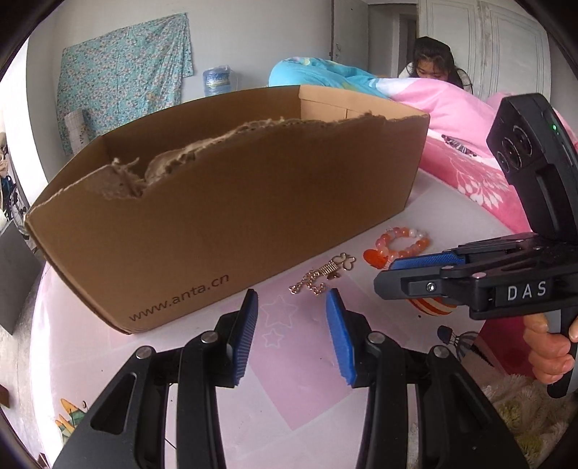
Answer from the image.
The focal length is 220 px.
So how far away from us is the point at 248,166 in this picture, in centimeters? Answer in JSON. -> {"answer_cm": 9.5}
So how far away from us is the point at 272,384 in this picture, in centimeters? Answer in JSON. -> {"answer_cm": 10.7}
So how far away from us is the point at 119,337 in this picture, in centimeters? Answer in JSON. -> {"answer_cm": 11.8}
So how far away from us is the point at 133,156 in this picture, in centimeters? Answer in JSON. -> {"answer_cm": 20.9}
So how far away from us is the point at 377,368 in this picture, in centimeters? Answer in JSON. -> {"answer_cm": 6.1}
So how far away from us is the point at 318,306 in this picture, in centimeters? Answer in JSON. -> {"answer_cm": 14.5}
